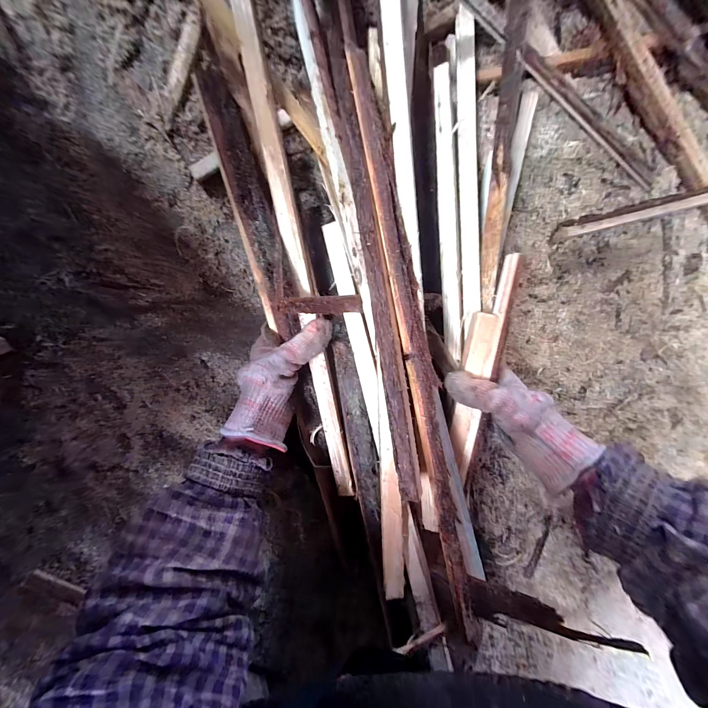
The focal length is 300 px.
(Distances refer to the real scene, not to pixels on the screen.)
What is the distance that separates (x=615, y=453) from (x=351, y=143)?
12.53 inches

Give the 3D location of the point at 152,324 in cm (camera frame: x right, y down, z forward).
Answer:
(-24.3, -3.6, 36.0)

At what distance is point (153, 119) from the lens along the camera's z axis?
1.128 ft

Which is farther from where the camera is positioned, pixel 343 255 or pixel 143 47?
pixel 143 47

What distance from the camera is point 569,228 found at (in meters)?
0.32

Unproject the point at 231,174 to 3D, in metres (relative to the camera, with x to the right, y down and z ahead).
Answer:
(-0.119, -0.175, 0.291)

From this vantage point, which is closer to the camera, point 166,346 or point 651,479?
point 651,479

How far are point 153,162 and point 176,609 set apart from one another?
1.448 ft

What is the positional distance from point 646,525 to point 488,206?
288 mm

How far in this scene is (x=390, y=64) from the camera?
0.810ft

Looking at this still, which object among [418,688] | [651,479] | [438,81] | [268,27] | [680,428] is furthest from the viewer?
[680,428]

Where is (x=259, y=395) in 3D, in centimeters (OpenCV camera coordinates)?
(-8.6, 3.8, 27.1)

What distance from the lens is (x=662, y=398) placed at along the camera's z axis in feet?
1.22

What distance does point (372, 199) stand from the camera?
24.1cm

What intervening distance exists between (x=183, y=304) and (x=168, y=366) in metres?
0.08

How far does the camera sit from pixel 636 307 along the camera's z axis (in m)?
0.36

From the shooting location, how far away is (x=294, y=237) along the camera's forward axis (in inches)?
10.91

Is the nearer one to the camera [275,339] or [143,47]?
[275,339]

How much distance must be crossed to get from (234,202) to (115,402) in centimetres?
27.8

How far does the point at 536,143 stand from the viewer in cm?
32.9

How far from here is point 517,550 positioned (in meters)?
0.40

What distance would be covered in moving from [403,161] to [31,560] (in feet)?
2.03

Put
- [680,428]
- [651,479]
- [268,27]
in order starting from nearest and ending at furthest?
[651,479] < [268,27] < [680,428]
